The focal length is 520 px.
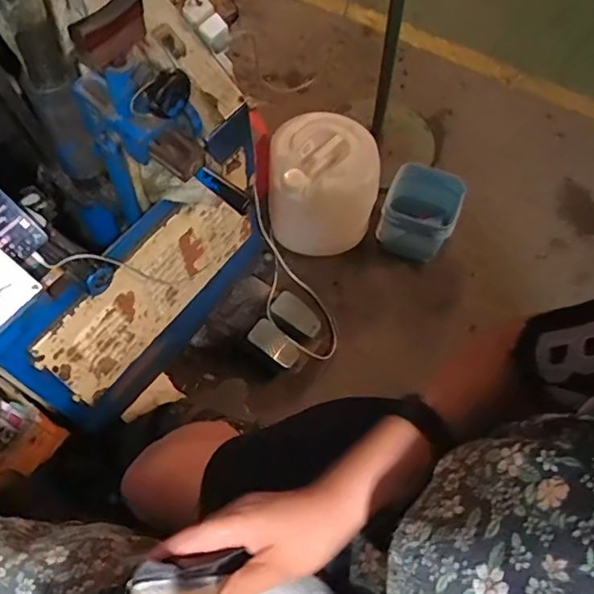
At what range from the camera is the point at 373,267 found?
1609 mm

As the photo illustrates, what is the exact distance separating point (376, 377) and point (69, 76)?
3.480 ft

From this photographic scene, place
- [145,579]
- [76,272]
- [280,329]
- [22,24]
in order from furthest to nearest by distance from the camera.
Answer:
[280,329] → [76,272] → [22,24] → [145,579]

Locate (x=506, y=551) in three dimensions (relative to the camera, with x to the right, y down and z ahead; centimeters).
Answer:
(10.7, 13.0, 26.6)

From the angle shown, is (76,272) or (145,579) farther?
(76,272)

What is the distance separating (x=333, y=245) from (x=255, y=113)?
17.43 inches

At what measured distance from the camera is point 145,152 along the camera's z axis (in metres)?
0.67

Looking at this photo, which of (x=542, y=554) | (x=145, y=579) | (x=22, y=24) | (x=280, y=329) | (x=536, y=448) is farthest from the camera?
(x=280, y=329)

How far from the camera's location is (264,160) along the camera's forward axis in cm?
143.8

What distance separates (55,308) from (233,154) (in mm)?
468

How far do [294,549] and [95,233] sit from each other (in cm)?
79.7

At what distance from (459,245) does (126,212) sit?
111.9cm

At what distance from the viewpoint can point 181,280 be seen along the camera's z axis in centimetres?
114.7

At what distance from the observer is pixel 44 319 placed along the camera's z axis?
84.9 centimetres

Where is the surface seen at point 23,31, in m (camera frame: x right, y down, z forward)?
(-0.337, -0.327, 0.643)

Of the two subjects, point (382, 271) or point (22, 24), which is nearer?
point (22, 24)

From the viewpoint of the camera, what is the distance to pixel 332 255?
1621 mm

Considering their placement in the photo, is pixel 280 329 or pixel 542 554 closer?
pixel 542 554

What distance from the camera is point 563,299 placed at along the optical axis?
1881mm

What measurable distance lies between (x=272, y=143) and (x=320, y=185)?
19.6 centimetres

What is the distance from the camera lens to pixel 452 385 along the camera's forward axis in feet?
4.98

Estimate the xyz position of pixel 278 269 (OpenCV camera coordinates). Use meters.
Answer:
(-0.054, -0.082, 1.541)

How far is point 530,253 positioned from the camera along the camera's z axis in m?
1.82
